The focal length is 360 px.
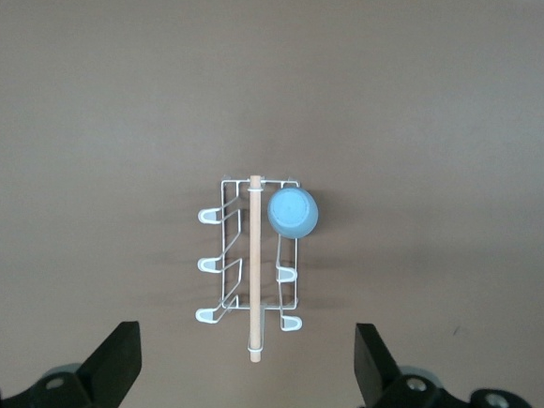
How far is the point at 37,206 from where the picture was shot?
639 millimetres

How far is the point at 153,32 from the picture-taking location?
1.990 ft

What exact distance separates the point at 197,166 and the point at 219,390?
1.374 ft

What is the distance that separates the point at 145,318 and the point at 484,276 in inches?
24.31

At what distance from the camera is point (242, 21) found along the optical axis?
603 millimetres

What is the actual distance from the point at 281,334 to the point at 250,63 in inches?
18.92

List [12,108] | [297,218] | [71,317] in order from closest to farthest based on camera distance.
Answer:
[297,218] < [12,108] < [71,317]

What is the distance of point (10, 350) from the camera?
0.667 meters

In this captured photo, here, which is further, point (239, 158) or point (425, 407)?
point (239, 158)

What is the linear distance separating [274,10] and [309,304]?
508 millimetres

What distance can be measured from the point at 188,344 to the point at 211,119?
409 mm

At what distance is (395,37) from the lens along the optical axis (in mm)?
604

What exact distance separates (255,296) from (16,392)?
55.6cm

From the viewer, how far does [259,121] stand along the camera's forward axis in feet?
2.038

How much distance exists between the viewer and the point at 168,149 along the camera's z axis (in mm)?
627

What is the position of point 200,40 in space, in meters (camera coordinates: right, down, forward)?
(-0.120, -0.273, 0.607)

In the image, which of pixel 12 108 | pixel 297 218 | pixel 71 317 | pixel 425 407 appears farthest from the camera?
pixel 71 317

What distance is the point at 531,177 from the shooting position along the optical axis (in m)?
0.628

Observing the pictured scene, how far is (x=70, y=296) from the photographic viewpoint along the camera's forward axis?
657mm

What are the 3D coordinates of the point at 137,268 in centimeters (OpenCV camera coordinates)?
(-24.3, 11.7, 65.1)

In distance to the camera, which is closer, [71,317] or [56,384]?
[56,384]

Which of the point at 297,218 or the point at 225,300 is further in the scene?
the point at 225,300

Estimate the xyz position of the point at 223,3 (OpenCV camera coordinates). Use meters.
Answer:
(-0.080, -0.332, 0.601)
